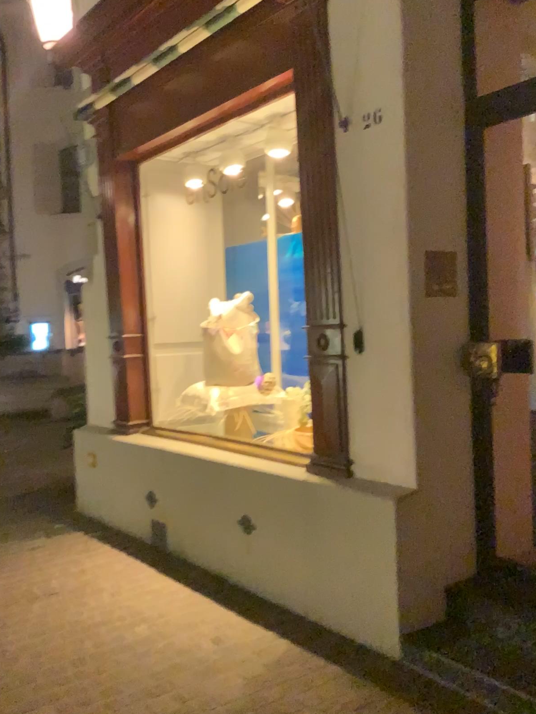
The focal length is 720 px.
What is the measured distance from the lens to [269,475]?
3.82m

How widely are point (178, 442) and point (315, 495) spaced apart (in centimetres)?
155

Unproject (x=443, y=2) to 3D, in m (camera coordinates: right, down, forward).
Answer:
(0.76, -1.53, 3.11)

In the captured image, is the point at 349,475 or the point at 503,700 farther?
the point at 349,475

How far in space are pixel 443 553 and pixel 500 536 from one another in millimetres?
480

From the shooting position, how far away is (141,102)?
4941mm

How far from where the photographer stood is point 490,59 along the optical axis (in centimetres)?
351

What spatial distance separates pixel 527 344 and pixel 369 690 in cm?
174

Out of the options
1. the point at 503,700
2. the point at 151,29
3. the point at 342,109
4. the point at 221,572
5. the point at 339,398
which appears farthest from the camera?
the point at 151,29

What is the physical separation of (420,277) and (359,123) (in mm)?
776

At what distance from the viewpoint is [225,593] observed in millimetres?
3931

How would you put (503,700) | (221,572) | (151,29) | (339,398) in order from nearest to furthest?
(503,700), (339,398), (221,572), (151,29)

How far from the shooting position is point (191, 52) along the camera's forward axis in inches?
171

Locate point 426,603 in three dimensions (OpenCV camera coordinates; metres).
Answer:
(0.69, 1.07, 3.15)

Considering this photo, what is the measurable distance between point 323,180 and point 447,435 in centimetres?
138

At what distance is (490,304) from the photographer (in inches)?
137

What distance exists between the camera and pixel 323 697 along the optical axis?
280cm

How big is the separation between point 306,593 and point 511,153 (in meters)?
2.38

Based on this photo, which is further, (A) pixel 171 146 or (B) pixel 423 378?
(A) pixel 171 146

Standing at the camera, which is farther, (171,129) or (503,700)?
(171,129)

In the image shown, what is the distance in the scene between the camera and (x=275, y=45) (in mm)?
3776

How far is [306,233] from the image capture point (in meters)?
3.60

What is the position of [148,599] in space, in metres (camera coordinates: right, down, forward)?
(-0.65, 1.31, 3.87)
